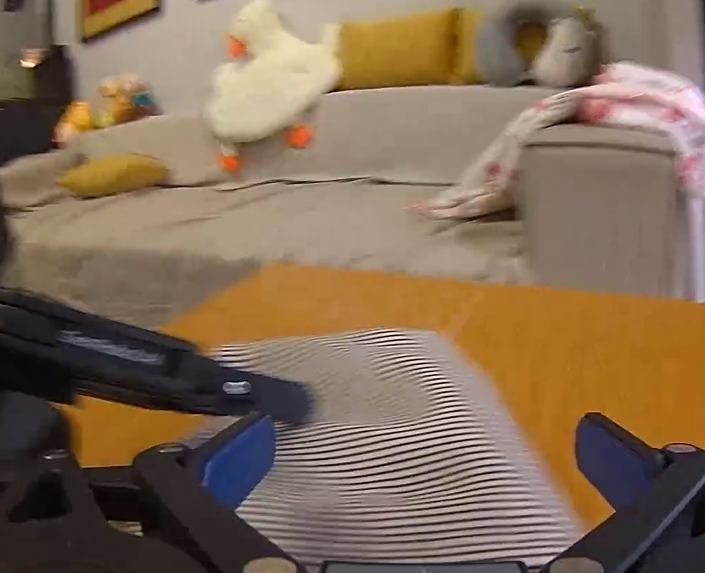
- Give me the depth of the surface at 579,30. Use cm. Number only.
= 109.2
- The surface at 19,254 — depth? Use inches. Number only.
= 57.2
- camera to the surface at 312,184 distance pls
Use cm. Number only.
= 133.3
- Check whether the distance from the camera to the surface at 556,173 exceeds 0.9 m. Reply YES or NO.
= NO
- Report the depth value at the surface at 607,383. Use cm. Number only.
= 30.8
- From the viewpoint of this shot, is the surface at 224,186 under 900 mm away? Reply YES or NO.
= NO
